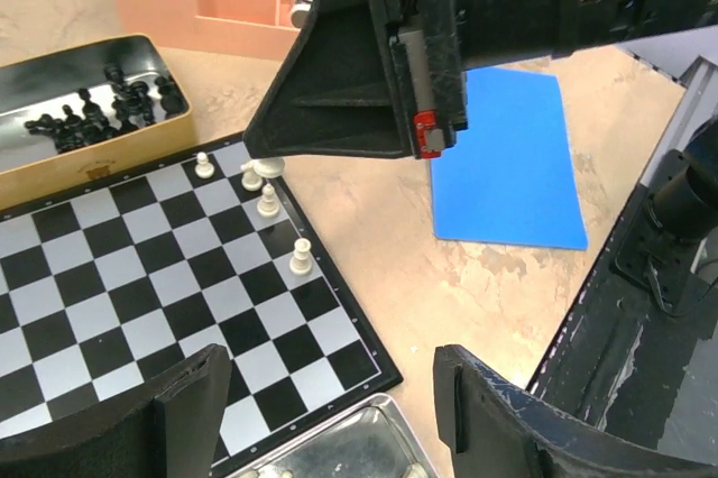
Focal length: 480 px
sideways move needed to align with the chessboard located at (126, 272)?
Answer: Left by 7.2 inches.
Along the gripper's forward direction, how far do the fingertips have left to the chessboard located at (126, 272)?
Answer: 7.1 inches.
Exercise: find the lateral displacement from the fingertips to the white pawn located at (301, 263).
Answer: Left by 1.7 inches.
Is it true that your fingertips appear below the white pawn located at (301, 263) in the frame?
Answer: Yes.
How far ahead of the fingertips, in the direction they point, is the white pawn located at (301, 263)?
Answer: 7.6 inches.
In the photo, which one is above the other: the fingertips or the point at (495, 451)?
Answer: The fingertips.
